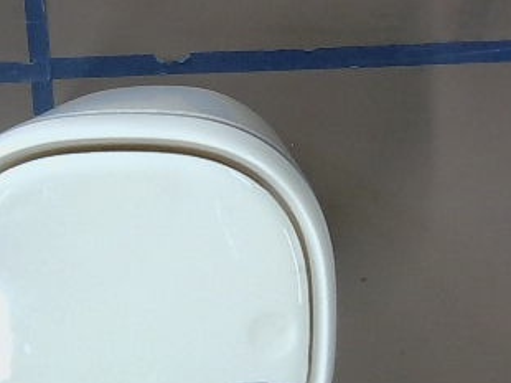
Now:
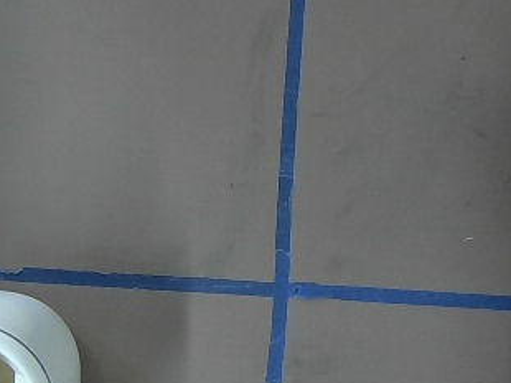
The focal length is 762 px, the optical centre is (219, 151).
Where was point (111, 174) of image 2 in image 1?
out of view
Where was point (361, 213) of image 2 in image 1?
out of view
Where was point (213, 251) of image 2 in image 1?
[465, 2]
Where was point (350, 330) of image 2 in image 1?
out of view
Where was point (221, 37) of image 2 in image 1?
out of view
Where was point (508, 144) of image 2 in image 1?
out of view
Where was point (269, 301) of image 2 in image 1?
out of view
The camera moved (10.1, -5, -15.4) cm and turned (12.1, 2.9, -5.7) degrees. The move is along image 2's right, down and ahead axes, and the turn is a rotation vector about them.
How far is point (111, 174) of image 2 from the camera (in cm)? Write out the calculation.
Match in image 1: out of view, so can't triangulate
Estimated depth ≈ 51.1 cm
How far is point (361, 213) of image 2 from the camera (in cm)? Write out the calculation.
Match in image 1: out of view, so can't triangulate
Estimated depth ≈ 51.4 cm
